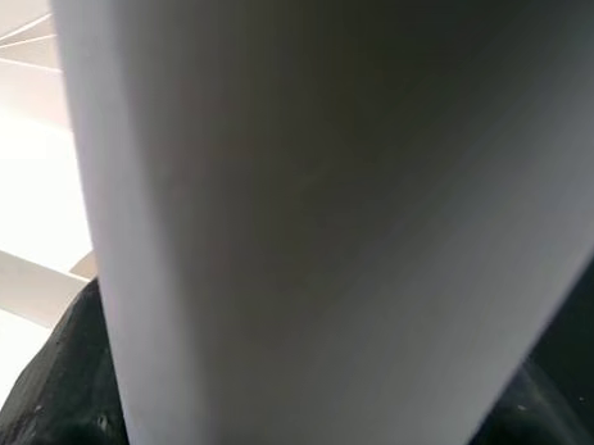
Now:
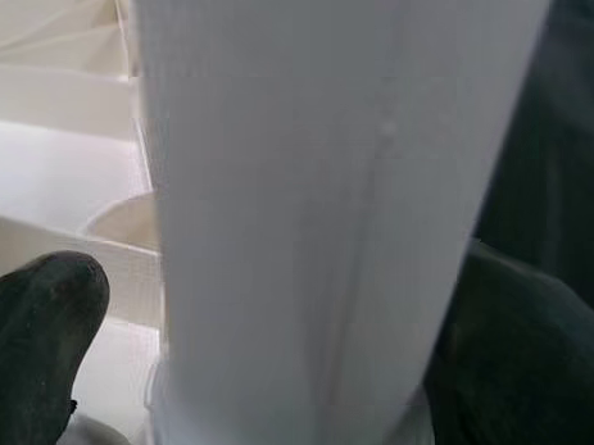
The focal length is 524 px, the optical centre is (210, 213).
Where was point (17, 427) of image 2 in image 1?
on the gripper
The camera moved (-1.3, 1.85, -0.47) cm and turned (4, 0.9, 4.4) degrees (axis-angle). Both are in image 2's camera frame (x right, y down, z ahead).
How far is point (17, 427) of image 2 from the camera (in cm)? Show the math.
In image 1: it moves with the camera, so can't triangulate
Depth by eye: about 6.1 cm
